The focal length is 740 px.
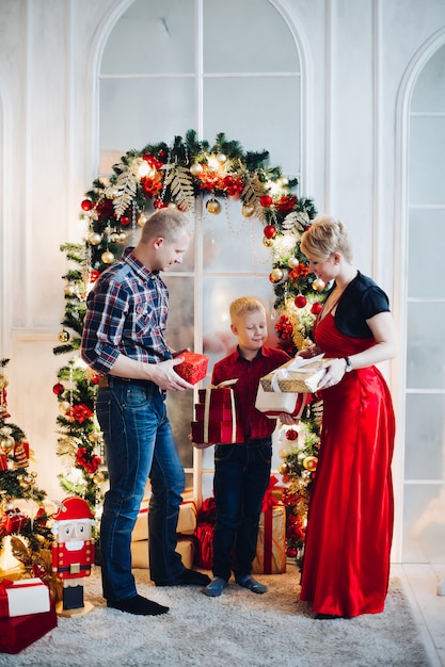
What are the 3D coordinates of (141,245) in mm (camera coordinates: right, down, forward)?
(-344, -373, 3129)

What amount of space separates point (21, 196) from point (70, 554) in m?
1.88

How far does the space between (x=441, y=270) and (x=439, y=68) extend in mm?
1032

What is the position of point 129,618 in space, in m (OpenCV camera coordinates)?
(-0.38, 1.18, 3.06)

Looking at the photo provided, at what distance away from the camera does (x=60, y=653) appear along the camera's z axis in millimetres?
2771

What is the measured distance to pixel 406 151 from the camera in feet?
12.4

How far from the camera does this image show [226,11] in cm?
383

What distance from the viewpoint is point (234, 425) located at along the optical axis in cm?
325

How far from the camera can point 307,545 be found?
3168 millimetres

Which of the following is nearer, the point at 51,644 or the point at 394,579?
the point at 51,644

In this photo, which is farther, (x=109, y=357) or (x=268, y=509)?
(x=268, y=509)

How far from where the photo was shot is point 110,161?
152 inches

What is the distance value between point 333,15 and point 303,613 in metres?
2.89

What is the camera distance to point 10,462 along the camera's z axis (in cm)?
385

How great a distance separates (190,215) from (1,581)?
6.50 ft

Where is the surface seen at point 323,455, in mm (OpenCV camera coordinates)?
(432, 520, 3143)

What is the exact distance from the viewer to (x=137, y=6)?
385 centimetres

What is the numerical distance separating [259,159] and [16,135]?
1303 millimetres

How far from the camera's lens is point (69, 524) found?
3.14m

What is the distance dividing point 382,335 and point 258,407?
583 millimetres
